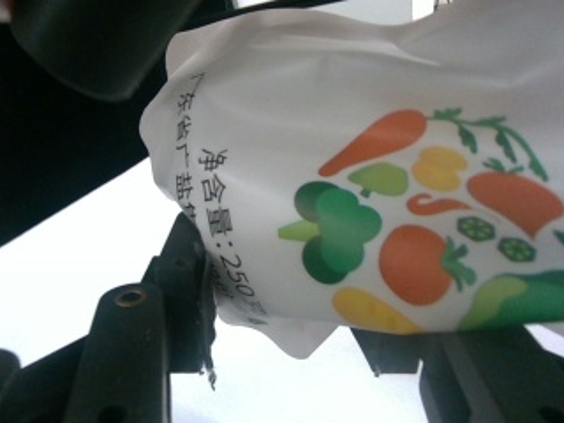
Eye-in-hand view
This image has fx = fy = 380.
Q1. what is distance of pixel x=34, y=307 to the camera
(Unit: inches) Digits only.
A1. 11.2

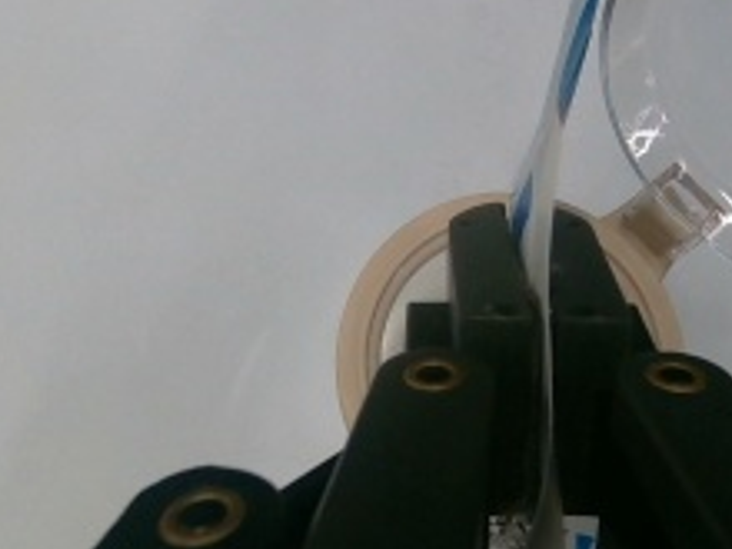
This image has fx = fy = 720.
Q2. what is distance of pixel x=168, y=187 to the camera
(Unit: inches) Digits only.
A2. 10.5

